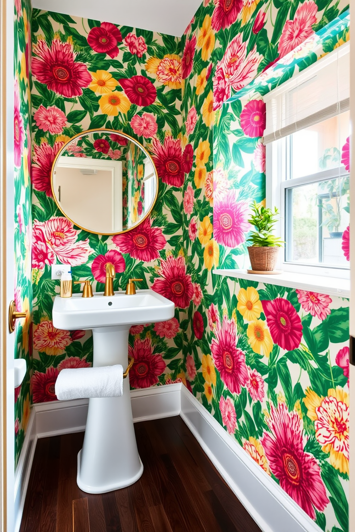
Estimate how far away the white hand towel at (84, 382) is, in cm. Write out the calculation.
Edges: (54, 384), (123, 380)
Physical size: about 30.6 cm
Apparent size = sqrt((123 - 54)^2 + (384 - 380)^2) = 69 px
Focal length: about 320 px
Distance from the camera = focal length * physical size / apparent size = 320 * 30.6 / 69 = 141.9 cm
